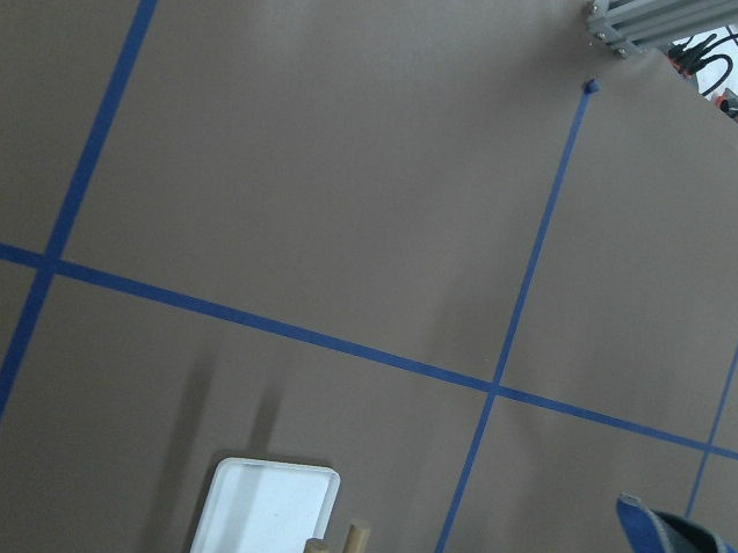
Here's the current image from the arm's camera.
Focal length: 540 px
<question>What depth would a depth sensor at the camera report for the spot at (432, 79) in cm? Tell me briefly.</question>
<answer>The spot at (432, 79) appears at a camera distance of 47.4 cm.</answer>
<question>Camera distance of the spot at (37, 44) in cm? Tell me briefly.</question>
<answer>The spot at (37, 44) lies at roughly 34.2 cm from the camera.</answer>
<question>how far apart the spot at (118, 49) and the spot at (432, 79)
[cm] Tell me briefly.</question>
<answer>Measured point to point, the spot at (118, 49) and the spot at (432, 79) are 25.0 cm apart.</answer>
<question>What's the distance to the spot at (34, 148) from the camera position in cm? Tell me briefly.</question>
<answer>The range from the camera to the spot at (34, 148) is 34.7 cm.</answer>
